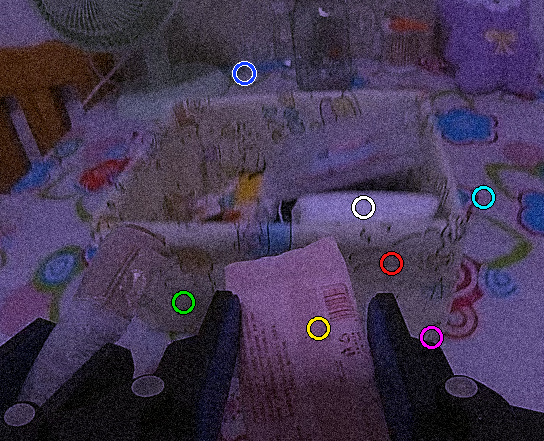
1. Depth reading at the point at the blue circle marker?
0.637 m
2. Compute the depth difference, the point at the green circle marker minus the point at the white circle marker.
0.042 m
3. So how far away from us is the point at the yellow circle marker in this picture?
0.117 m
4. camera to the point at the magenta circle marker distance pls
0.233 m
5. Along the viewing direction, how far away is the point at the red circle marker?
0.199 m
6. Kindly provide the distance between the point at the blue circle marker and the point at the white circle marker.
0.497 m
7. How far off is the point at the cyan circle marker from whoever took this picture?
0.337 m
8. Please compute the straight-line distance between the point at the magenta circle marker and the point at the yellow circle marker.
0.146 m
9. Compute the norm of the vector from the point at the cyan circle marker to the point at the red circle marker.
0.189 m
